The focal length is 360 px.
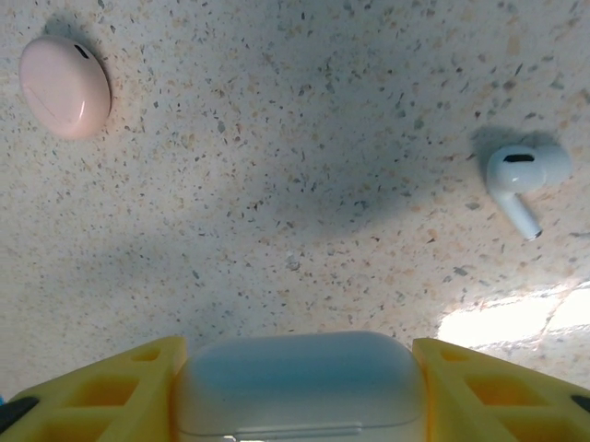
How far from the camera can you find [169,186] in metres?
0.19

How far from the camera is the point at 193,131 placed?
171 millimetres

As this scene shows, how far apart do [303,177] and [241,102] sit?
4.2cm

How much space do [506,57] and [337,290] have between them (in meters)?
0.11

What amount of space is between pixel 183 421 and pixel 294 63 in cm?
12.5

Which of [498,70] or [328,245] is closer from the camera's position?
[498,70]

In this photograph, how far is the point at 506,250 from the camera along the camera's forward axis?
12.9 cm

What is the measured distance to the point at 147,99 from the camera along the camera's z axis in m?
0.18

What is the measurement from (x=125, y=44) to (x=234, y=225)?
10.1 cm

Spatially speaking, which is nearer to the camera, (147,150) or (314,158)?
(314,158)

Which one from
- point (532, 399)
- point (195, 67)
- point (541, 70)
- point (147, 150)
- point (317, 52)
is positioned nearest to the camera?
point (532, 399)

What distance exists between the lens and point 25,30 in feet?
0.65

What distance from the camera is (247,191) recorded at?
0.554 ft

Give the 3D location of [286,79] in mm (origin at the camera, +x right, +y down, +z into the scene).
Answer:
(-4, -58, 143)

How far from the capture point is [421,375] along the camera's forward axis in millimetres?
79

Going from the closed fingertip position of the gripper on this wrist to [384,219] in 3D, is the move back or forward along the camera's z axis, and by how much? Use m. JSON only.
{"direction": "forward", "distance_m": 0.052}

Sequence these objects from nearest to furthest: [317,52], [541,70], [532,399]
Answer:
1. [532,399]
2. [541,70]
3. [317,52]

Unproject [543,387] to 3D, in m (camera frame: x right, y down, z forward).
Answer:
(0.046, 0.030, 0.066)

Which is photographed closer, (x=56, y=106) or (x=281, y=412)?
(x=281, y=412)

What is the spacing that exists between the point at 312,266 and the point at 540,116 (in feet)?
0.34

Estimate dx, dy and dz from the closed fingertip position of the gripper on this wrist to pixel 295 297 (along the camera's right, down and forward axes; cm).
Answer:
(-0.2, 0.1, 8.5)

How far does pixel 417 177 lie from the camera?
13.4 cm

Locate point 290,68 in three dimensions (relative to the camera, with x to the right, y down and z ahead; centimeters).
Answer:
(-0.2, -6.1, 14.1)

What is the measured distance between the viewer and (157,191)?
0.20 metres

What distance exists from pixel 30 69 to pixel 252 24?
11.8cm

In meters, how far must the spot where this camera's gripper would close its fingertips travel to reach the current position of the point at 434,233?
0.07

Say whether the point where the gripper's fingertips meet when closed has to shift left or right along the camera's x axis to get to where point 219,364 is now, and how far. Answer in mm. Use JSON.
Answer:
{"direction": "left", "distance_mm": 18}
